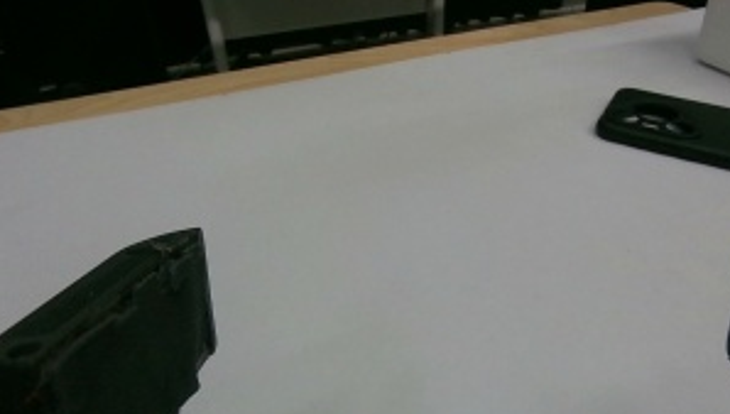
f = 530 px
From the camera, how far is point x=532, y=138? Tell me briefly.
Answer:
About 34.7 centimetres from the camera.
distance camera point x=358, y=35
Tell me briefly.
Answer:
Depth: 215.0 centimetres.
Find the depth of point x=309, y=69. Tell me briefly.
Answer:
It's 50.6 centimetres away.
